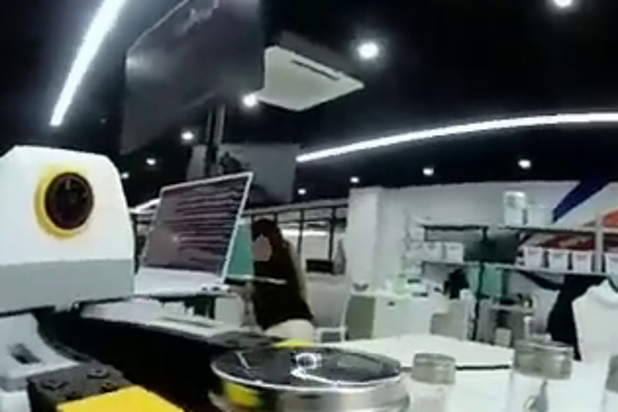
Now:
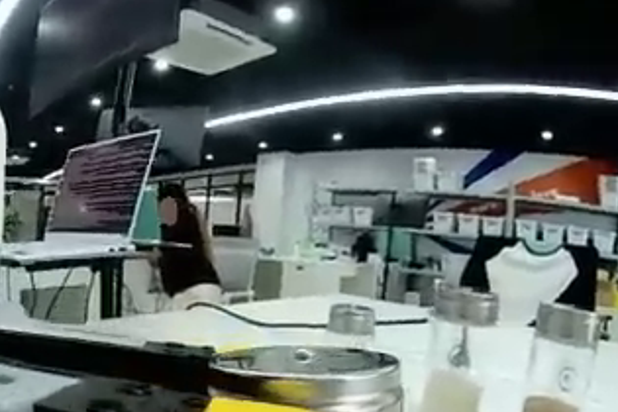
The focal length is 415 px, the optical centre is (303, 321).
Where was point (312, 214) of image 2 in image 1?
[405, 250]
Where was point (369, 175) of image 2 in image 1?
[461, 210]
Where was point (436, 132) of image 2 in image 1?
[524, 164]
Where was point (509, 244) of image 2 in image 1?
[595, 282]
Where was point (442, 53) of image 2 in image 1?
[524, 84]
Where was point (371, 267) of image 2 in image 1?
[463, 304]
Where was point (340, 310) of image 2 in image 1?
[421, 360]
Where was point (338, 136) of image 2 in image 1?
[429, 170]
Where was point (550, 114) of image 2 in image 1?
out of view
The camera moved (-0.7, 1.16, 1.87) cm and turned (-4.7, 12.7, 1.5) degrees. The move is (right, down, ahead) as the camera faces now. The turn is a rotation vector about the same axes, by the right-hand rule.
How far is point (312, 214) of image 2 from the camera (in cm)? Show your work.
Match in image 1: (405, 250)
Lens distortion: small
Without the rotation = (405, 250) rotated by (4.7, -12.7, -1.5) degrees = (310, 215)
Disparity in x = 310 − 312 = -2 px, too small to triangulate
Depth ≈ 562.7 cm
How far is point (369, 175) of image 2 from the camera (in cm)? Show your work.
Match in image 1: (461, 210)
Lens distortion: too large to triangulate
Depth ≈ 548.0 cm
